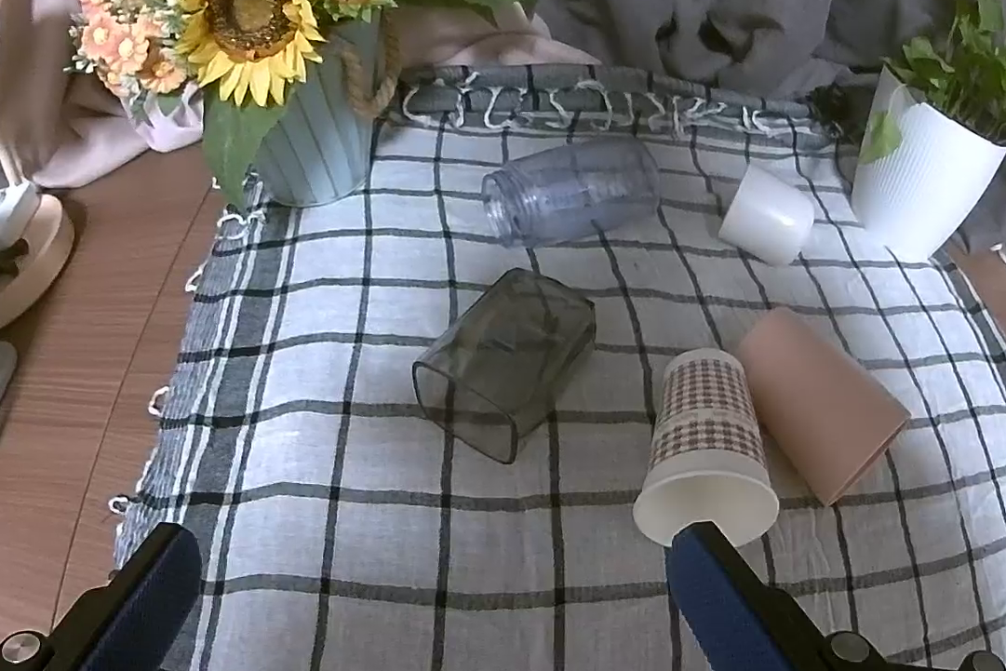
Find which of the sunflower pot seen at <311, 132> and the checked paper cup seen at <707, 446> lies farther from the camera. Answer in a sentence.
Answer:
Comparing the sunflower pot seen at <311, 132> with the checked paper cup seen at <707, 446>, the object at greater depth is the sunflower pot.
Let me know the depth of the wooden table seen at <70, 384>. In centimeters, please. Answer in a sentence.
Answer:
The wooden table seen at <70, 384> lies at roughly 37.2cm from the camera.
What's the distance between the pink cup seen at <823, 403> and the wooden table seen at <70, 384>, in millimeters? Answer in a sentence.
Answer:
As the crow flies, the pink cup seen at <823, 403> to the wooden table seen at <70, 384> is 500mm.
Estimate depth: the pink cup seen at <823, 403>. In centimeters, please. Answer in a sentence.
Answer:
Measured from the camera, the pink cup seen at <823, 403> is 25.7cm away.
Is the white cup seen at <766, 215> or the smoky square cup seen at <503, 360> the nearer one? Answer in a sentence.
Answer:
In this photo, of the white cup seen at <766, 215> and the smoky square cup seen at <503, 360>, the one closer to the camera is the smoky square cup.
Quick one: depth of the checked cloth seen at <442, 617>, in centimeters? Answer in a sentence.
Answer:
Seen from the camera, the checked cloth seen at <442, 617> lies at a depth of 26.5cm.
